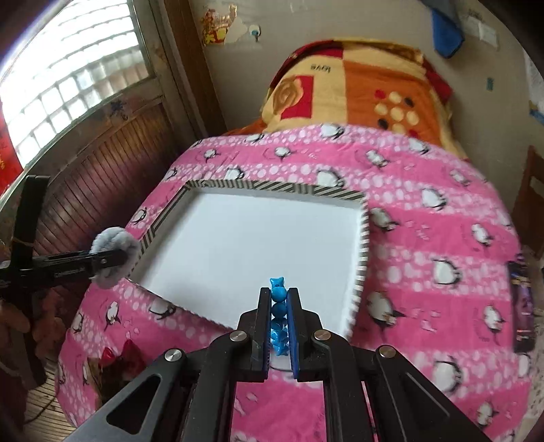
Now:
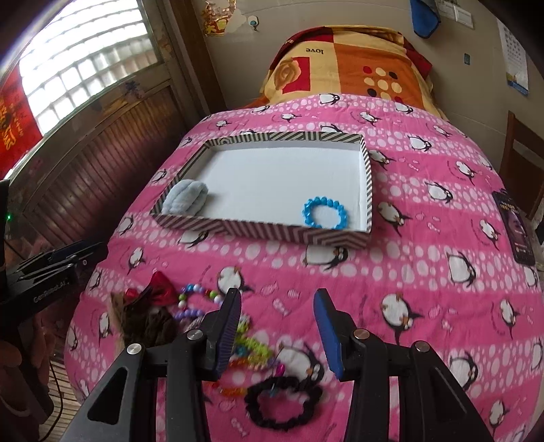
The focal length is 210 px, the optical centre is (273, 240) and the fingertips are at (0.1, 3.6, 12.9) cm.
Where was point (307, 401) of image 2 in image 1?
out of view
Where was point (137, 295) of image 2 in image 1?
[113, 358]
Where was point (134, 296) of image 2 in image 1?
[110, 358]
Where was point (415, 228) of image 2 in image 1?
[406, 329]
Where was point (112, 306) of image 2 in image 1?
[89, 368]
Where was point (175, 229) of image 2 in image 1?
[146, 293]
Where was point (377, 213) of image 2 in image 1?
[365, 307]
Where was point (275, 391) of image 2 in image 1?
out of view
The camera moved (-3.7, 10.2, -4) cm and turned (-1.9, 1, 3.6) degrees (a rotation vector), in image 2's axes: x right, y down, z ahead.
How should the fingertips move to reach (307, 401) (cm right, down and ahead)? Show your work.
Match in image 1: out of view, so can't triangulate
Estimated depth ≈ 14.4 cm
Right of the camera ≈ 3.0 cm
Down from the camera ≈ 14.1 cm
Offset = (right, down, depth) - fingertips = (3.0, 14.1, 14.4) - (0.1, 3.6, 12.9) = (2.9, 10.5, 1.5) cm
Between the fingers? no
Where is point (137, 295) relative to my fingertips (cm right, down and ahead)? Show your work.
Match in image 1: (113, 358)
Lens distortion: too large to triangulate
Estimated depth ≈ 24.0 cm
Right of the camera ≈ -18.9 cm
Down from the camera ≈ 7.6 cm
Offset = (right, down, depth) - fingertips = (-18.9, 7.6, 24.0) - (0.1, 3.6, 12.9) = (-19.0, 4.0, 11.1) cm
Between the fingers? no
